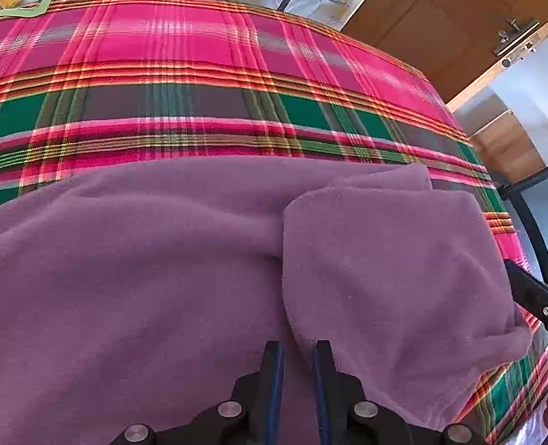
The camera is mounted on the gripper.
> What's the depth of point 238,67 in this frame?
22.1 cm
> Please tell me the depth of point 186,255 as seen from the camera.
13.0 cm
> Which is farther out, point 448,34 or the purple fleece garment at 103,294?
point 448,34
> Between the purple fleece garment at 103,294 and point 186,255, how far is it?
4.1 cm
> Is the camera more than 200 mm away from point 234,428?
no
